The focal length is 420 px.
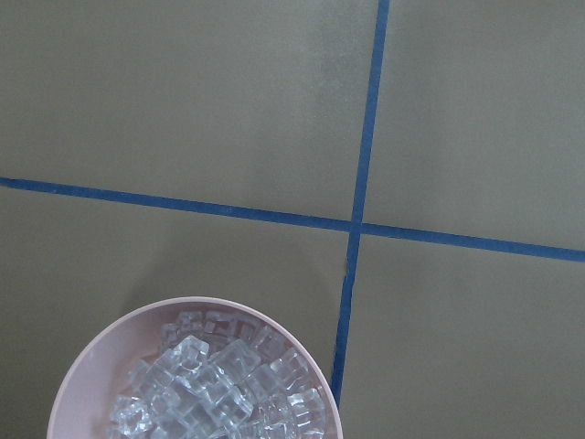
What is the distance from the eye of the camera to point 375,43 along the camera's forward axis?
0.406 meters

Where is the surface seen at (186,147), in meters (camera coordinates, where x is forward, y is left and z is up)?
(0.405, 0.103, 0.067)

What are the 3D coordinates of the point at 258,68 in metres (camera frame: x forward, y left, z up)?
(0.410, 0.034, 0.145)

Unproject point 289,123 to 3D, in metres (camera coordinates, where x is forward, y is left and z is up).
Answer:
(0.402, 0.004, 0.089)

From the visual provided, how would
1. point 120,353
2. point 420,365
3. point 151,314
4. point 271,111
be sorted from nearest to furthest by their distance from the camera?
point 151,314 < point 120,353 < point 420,365 < point 271,111

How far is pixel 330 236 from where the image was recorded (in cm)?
38.8

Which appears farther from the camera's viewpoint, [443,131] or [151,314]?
[443,131]

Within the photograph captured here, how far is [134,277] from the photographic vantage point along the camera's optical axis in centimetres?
39.4

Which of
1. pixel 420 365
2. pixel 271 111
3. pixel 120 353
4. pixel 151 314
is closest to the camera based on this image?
pixel 151 314

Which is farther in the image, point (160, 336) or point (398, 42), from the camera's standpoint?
point (398, 42)

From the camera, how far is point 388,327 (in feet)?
1.234

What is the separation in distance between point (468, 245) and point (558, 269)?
80 mm

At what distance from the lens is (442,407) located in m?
0.366

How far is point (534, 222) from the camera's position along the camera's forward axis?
0.378 meters

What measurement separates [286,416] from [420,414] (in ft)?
0.417

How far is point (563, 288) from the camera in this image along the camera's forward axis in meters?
0.371

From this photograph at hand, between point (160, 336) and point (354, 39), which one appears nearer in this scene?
point (160, 336)

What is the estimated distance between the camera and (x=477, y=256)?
1.241ft

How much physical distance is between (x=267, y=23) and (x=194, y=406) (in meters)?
0.350

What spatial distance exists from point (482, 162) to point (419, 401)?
22.1 centimetres

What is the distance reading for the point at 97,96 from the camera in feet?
1.364

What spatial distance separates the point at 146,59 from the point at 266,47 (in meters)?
0.119

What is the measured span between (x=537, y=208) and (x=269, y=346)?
0.267 metres
